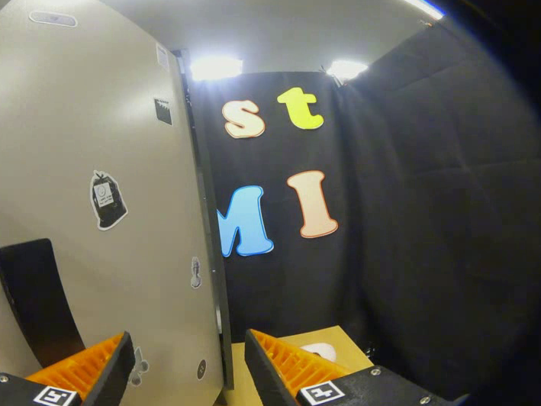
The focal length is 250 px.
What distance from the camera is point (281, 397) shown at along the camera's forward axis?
68 mm

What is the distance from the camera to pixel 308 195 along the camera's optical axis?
0.89 metres

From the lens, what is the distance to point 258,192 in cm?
87.0

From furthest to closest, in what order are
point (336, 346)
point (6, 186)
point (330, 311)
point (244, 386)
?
point (330, 311), point (336, 346), point (244, 386), point (6, 186)

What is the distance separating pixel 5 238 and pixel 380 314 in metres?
1.04

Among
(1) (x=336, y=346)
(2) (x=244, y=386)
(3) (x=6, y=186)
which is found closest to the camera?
(3) (x=6, y=186)

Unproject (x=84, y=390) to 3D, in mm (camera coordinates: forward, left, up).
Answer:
(46, 64, -86)

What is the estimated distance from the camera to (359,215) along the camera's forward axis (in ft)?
2.96

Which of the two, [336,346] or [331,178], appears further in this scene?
[331,178]

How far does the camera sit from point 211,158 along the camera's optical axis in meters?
0.87

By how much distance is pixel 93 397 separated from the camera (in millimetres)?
42

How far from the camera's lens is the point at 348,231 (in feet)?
2.90

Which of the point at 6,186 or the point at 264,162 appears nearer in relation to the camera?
the point at 6,186

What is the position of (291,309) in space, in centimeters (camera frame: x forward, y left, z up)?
(81.1, -10.4, -42.6)

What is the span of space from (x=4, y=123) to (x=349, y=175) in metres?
0.98

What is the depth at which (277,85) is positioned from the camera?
0.99 m

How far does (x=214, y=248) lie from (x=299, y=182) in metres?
0.60

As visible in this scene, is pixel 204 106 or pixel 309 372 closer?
pixel 309 372

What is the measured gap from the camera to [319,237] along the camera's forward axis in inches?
34.22

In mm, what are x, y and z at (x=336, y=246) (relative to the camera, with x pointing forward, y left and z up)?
(871, -252, -172)

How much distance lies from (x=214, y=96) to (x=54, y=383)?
1084 millimetres

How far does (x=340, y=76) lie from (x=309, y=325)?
4.057 ft

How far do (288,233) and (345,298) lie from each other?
1.211 feet
